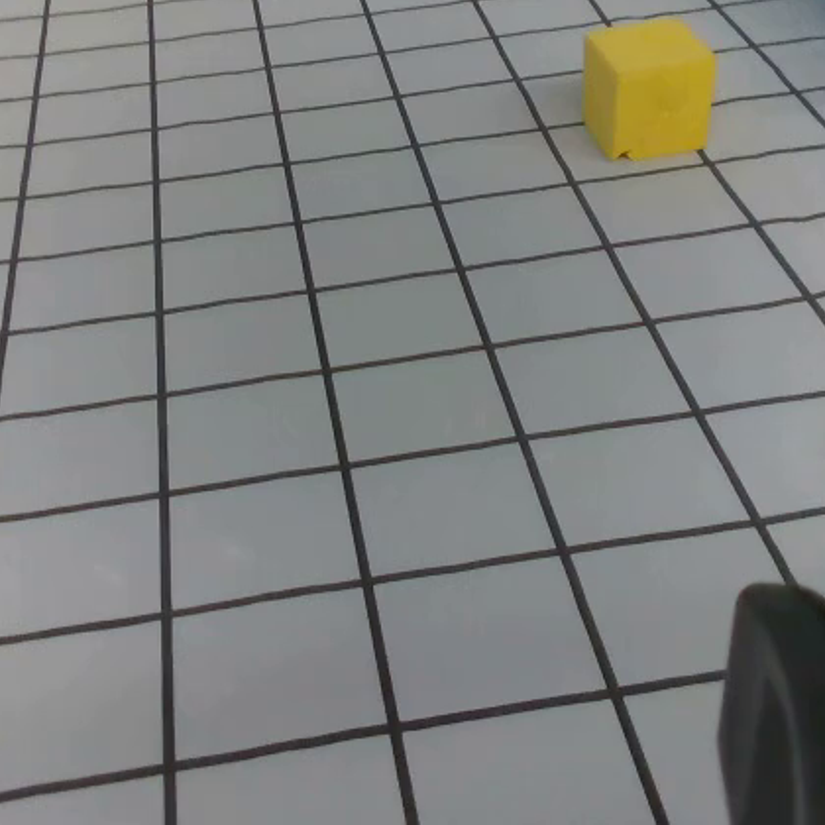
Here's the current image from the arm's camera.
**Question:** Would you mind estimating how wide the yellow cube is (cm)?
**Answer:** About 5.0 cm

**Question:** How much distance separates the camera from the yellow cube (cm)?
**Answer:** About 44.4 cm

